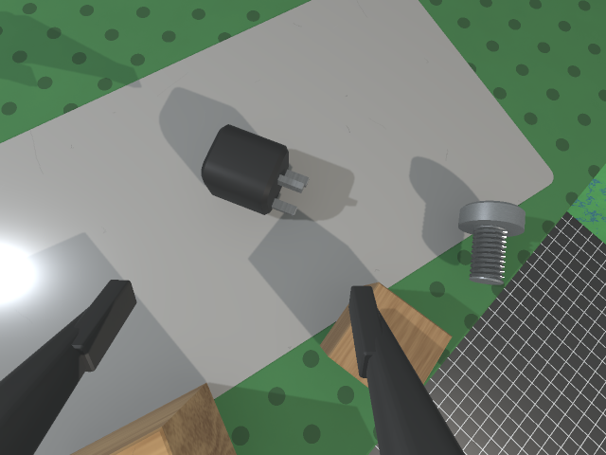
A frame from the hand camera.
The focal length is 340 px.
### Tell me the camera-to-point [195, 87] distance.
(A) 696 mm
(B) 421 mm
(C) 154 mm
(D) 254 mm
D

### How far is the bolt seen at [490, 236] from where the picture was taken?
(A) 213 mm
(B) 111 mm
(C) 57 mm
A

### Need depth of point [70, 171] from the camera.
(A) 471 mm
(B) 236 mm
B

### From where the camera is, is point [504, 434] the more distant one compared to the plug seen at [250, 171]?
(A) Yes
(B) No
A

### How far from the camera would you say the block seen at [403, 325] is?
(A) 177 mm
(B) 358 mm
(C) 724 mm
A

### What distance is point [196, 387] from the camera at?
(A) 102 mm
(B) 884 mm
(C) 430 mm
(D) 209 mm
D

